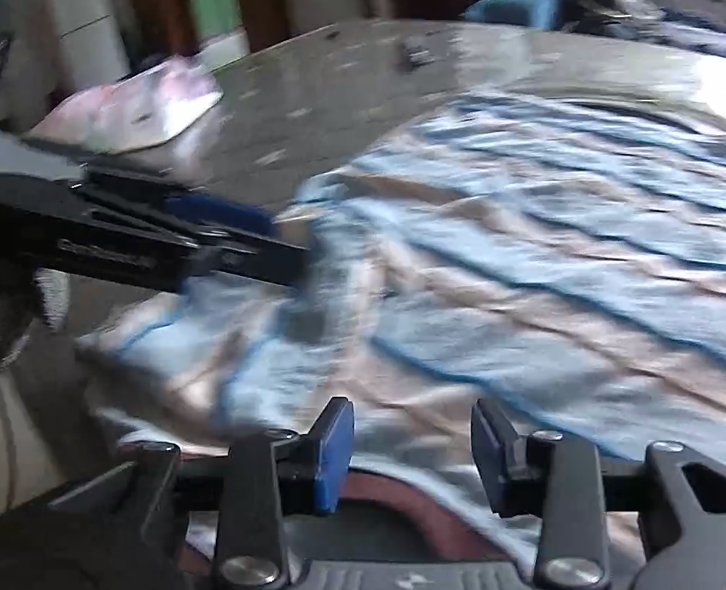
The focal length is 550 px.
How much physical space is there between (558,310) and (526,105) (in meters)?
0.265

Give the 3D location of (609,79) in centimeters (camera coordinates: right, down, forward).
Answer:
(23.7, -21.0, 47.0)

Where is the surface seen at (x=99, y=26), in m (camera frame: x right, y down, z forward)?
(-2.338, -2.281, 3.996)

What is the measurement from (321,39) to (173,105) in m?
0.342

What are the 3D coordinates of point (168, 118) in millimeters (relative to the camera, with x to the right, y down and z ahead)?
(-202, -177, 520)

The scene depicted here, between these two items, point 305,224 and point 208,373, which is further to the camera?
point 305,224

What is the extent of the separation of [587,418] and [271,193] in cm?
27.7

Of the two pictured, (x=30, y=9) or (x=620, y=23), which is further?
(x=30, y=9)

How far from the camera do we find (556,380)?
0.651 feet

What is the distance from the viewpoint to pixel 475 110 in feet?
1.426

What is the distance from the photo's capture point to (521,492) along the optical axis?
88 mm

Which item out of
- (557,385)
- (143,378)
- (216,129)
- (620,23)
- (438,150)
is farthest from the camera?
(620,23)

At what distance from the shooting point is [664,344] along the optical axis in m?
0.200

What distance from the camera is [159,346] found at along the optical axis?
245 millimetres

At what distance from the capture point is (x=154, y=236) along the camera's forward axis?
0.617ft

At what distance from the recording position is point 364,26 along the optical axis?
0.802 m

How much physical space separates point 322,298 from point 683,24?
6.090 ft

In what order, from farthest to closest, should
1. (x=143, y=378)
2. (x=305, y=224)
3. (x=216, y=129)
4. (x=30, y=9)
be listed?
(x=30, y=9) > (x=216, y=129) > (x=305, y=224) > (x=143, y=378)

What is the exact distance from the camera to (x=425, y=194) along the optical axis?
0.336m

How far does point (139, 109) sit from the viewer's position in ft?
1.684

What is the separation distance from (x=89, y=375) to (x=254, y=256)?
115 millimetres

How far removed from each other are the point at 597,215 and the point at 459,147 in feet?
0.429
